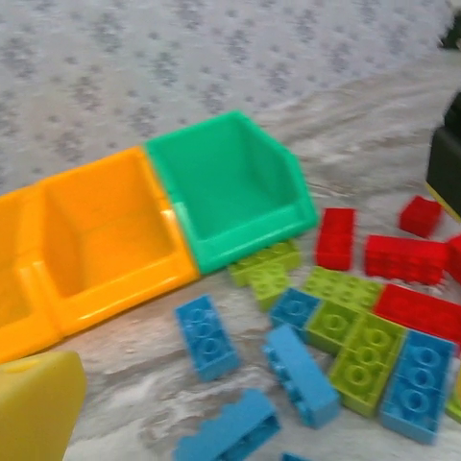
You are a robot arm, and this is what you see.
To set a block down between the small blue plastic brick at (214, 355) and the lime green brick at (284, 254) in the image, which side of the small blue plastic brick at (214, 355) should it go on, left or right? right
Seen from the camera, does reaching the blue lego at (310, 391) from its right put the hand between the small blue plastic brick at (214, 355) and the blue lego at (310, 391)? no
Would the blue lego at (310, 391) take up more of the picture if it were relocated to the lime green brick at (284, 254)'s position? no
